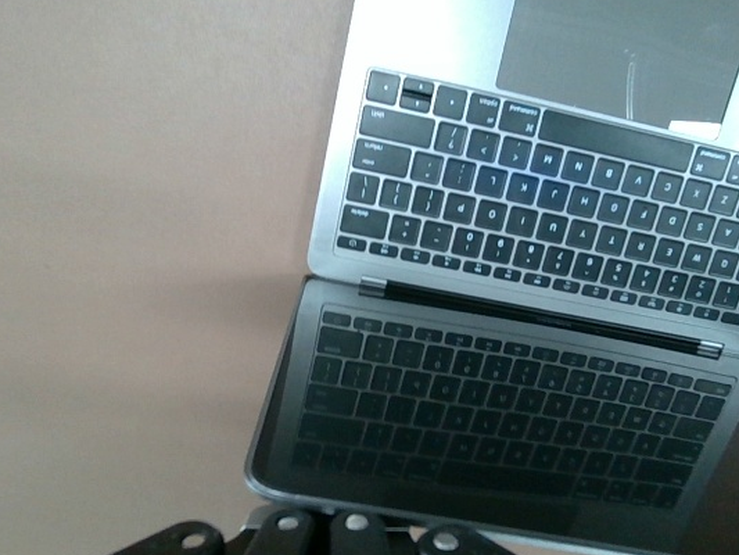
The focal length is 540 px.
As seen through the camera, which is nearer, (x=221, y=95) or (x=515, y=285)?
(x=221, y=95)

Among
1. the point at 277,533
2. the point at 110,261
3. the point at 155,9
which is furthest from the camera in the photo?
the point at 110,261

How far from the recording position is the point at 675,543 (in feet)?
0.484

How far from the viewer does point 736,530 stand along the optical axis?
0.158 m

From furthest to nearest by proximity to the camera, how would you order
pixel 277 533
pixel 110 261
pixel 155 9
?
pixel 110 261
pixel 155 9
pixel 277 533

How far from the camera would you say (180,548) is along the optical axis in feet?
0.346

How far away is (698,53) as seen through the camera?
298mm

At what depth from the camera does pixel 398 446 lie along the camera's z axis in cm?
16.8

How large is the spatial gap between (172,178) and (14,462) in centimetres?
20.8

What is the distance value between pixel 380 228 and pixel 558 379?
0.127 metres

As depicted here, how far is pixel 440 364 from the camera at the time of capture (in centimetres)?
23.3

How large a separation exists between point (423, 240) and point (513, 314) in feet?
0.236

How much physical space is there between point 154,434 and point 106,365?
0.053m

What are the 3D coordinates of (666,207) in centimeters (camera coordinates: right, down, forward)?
(17.6, -4.1, 31.6)

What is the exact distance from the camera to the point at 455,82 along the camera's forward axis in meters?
0.292

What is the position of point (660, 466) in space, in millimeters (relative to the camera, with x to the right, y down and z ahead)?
(102, 66, 187)

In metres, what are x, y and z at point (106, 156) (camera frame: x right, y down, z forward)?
(-0.146, -0.067, 0.297)

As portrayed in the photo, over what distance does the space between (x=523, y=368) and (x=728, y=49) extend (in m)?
0.220

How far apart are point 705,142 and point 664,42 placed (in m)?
0.062

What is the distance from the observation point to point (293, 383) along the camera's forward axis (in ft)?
0.626

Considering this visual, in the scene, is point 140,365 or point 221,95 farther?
point 140,365

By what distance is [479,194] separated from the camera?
1.008ft

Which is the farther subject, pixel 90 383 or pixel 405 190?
pixel 90 383
